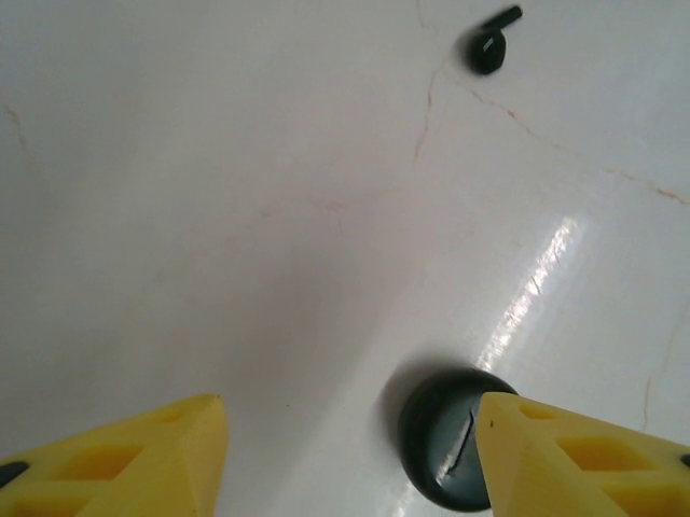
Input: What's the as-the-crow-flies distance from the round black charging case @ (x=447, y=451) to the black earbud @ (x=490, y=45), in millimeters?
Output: Around 150 mm, point to point.
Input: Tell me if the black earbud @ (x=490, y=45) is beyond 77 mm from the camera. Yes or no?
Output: Yes
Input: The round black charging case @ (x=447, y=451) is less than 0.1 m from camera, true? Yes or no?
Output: No
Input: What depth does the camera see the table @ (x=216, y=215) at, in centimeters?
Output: 15.8 cm or so.
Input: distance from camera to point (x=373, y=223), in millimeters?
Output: It's 164 mm away.
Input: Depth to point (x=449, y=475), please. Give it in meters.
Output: 0.142 m from the camera.
